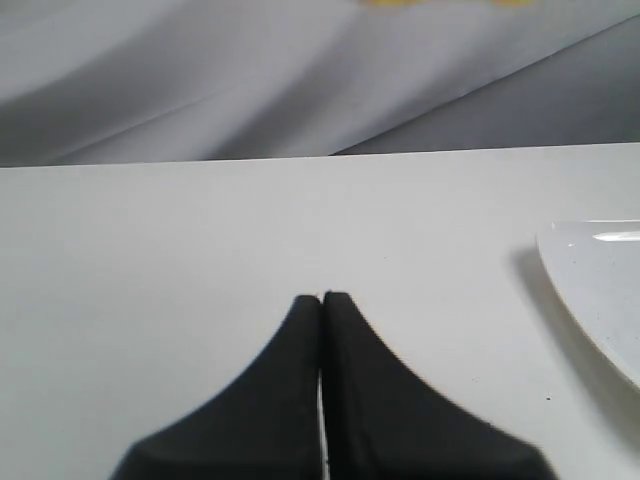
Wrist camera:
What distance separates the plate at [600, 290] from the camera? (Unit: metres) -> approx. 0.397 m
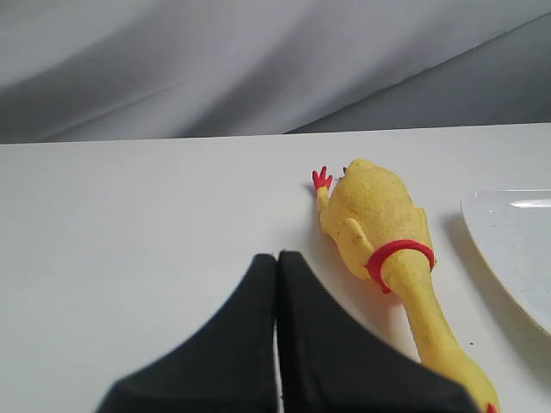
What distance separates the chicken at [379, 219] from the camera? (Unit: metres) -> approx. 0.334 m
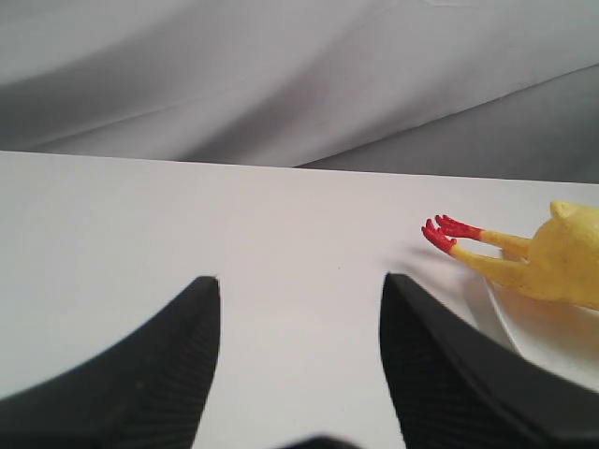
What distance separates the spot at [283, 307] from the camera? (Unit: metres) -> approx. 0.404 m
